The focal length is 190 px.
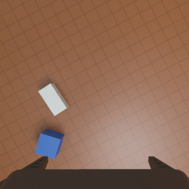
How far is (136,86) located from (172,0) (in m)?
0.225

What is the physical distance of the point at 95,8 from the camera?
462 millimetres

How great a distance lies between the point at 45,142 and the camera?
434 mm

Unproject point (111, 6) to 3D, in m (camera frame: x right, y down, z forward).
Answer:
(0.041, -0.213, 0.461)

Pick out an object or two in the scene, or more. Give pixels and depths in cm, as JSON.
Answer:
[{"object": "cube", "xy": [49, 143], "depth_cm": 43.4}, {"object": "box", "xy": [53, 99], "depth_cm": 44.3}]

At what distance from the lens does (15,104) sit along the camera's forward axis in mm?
481

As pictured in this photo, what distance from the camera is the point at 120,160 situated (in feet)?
1.564

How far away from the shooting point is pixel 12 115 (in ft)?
1.581

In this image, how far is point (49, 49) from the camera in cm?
47.1

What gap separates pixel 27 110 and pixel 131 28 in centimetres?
32.5

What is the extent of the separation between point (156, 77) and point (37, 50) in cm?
30.1

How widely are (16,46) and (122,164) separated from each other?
39.4 centimetres

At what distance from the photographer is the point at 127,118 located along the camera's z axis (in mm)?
471

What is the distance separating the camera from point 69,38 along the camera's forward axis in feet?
1.536

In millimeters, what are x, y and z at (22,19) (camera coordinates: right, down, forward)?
(-174, -183, 470)
